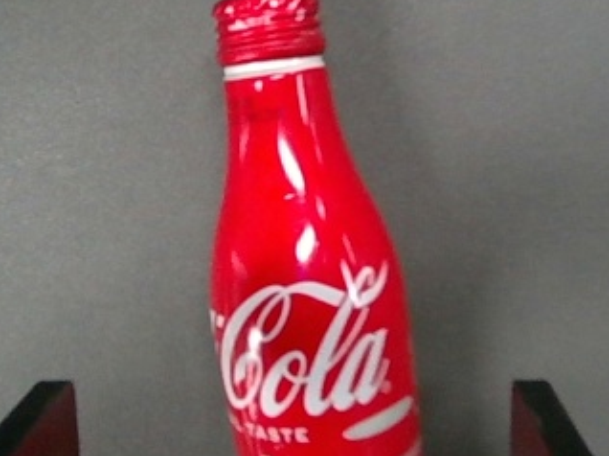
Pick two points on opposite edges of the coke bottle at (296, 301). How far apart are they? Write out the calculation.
True size: about 4.9 cm
Edge pixels: (212, 313), (404, 287)
Size in pixels = sqrt((404 - 212)^2 + (313 - 287)^2) = 194 px
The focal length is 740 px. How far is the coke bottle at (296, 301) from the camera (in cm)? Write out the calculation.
Distance from the camera = focal length * true size / size in pixels = 740 * 4.9 / 194 = 18.7 cm
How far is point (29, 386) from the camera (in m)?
0.23
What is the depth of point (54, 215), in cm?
22.7
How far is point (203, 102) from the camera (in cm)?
22.1
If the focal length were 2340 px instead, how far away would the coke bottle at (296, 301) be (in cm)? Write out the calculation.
Distance from the camera = focal length * true size / size in pixels = 2340 * 4.9 / 194 = 59.1 cm
